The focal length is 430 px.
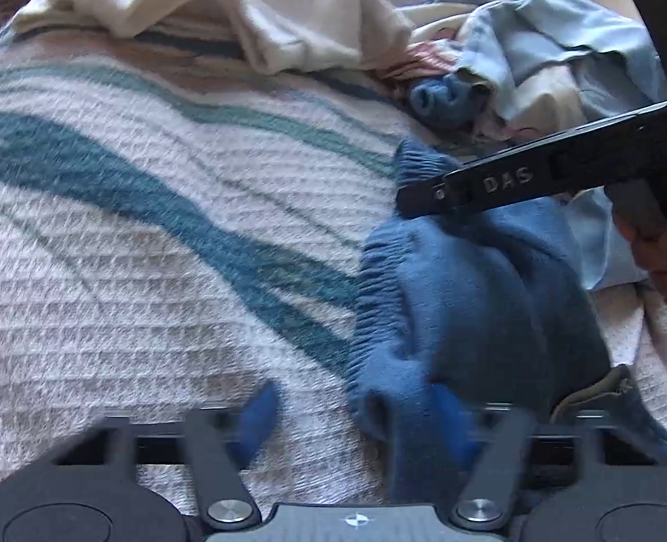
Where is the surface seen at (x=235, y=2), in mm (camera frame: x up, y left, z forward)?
(180, 68, 240)

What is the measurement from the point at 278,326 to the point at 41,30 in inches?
10.11

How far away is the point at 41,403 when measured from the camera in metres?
0.120

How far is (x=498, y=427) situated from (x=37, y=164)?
0.208 m

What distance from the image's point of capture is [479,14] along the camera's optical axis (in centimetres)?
33.9

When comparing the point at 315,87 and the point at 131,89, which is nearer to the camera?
the point at 131,89

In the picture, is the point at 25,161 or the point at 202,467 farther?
the point at 25,161

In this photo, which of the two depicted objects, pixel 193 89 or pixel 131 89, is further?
pixel 193 89

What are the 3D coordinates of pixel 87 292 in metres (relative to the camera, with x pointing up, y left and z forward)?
(-0.007, 0.097, 0.147)

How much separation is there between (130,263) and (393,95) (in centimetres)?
25.4

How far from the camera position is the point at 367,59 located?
0.319 metres

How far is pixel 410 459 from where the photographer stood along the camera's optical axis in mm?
147

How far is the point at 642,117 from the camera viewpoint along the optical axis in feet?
0.370

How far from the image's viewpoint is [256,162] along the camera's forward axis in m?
0.225

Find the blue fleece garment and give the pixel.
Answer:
(469, 317)

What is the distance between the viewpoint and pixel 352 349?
187 millimetres

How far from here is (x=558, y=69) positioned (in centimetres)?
34.2

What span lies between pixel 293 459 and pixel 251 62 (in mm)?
242
